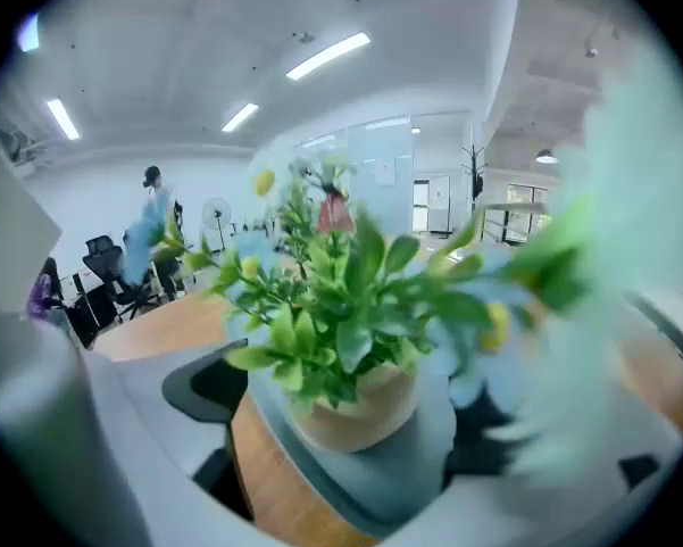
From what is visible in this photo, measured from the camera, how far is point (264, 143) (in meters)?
3.750

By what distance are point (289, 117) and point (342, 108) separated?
149.2 centimetres

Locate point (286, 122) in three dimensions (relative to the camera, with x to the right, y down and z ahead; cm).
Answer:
(-131.5, -354.1, 312.2)

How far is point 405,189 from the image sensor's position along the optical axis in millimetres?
2511

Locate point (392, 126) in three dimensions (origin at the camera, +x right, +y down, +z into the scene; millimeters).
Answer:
(823, -2367, 2175)

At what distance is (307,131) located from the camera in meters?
2.972

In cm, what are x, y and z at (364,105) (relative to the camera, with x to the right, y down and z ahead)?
(38.4, -292.8, 221.7)

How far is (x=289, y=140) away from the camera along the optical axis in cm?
330.0

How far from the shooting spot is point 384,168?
253.8 cm

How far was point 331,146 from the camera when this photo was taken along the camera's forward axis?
9.351 ft

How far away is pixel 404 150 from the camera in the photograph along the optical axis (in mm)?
2260

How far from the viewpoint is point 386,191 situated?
2.684m

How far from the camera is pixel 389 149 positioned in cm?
237.0
